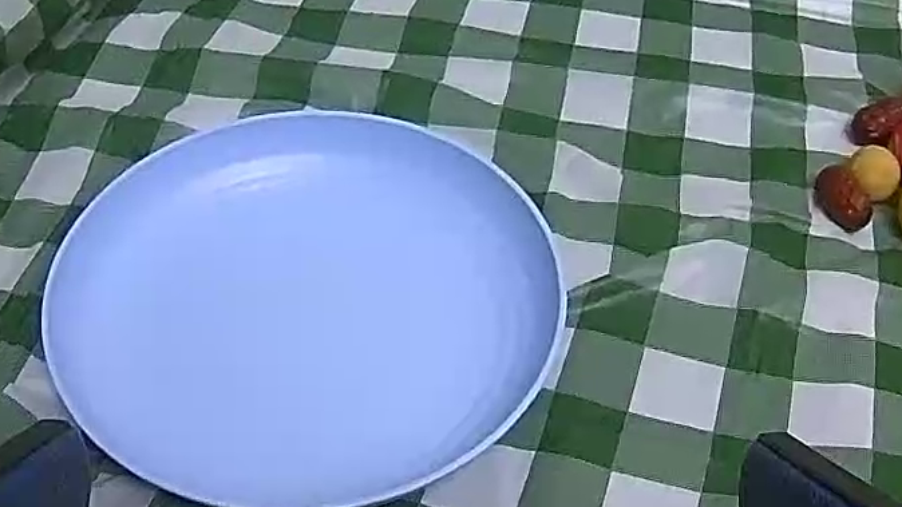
The blue plate at (293, 316) sits toward which compass direction, west or east, if this photo was taken with the camera level and looking north?
west
Suppose the image is cut in two down the middle and only the right piece is saved. Is the part of the blue plate at (293, 316) in the saved piece?
no
